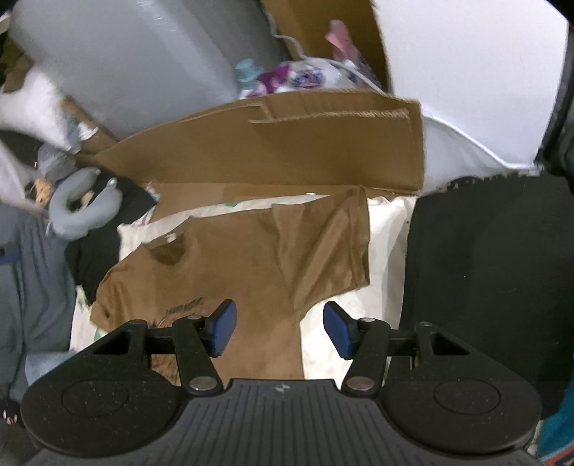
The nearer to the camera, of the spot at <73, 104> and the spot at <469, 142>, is the spot at <469, 142>.
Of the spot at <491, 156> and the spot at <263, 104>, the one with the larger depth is the spot at <263, 104>.
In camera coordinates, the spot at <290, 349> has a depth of 16 in.
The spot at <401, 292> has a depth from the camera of 14 in.
